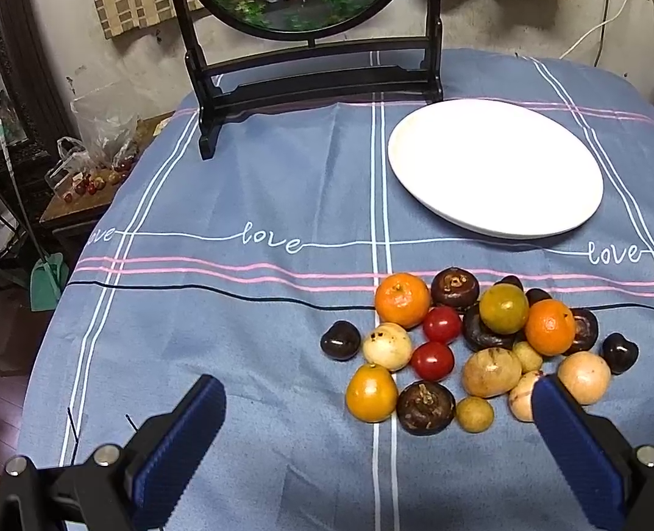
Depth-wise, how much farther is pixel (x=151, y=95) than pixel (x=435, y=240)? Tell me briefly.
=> Roughly 33.6 in farther from the camera.
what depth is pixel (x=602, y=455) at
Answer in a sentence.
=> I'd estimate 2.3 in.
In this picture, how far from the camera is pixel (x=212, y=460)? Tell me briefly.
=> 10.1 in or so.
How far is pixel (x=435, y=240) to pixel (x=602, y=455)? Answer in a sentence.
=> I get 12.3 in.
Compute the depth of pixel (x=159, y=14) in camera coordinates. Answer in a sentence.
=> Its depth is about 34.5 in.
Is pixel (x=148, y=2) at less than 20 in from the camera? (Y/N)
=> N.
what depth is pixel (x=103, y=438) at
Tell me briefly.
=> Roughly 10.9 in from the viewpoint.
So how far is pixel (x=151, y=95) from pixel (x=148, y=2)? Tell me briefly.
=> Somewhere around 16.8 in.
